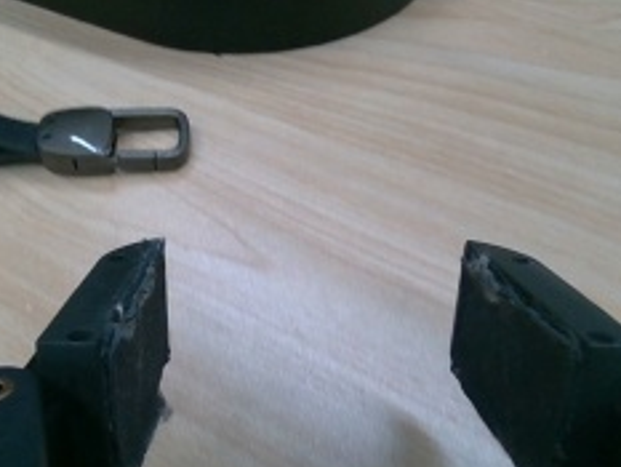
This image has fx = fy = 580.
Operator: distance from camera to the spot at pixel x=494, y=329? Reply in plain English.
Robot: From the viewpoint of this photo, the spot at pixel x=494, y=329 is 3.5 in away.
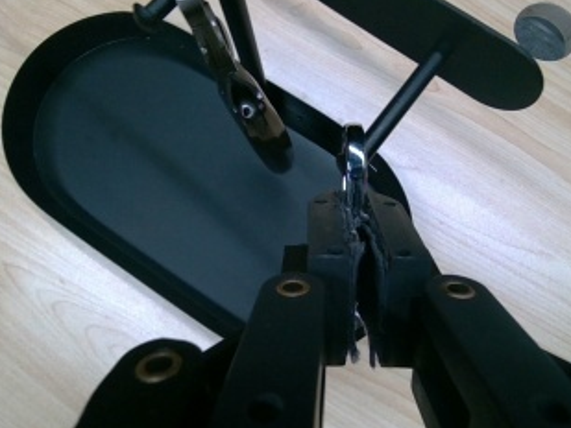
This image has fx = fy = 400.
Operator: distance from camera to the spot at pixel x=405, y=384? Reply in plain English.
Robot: From the viewpoint of this photo, the spot at pixel x=405, y=384 is 10.4 in away.
